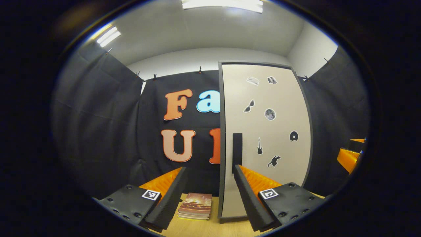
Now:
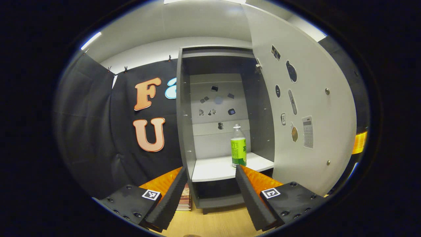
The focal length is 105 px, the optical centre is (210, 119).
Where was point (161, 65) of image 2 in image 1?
[192, 77]
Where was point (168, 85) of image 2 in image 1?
[200, 98]
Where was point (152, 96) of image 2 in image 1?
[183, 107]
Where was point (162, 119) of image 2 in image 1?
[193, 132]
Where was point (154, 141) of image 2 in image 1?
[181, 152]
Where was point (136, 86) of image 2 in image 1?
[166, 95]
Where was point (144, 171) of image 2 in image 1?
hidden
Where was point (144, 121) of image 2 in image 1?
[174, 132]
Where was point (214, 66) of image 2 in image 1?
hidden
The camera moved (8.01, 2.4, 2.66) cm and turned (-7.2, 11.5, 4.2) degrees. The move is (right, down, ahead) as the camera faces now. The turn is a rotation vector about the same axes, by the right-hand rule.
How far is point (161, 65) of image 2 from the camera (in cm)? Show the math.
In image 1: (192, 77)
Lens distortion: too large to triangulate
Depth ≈ 85.8 cm
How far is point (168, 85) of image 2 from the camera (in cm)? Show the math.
In image 1: (200, 98)
Lens distortion: too large to triangulate
Depth ≈ 81.7 cm
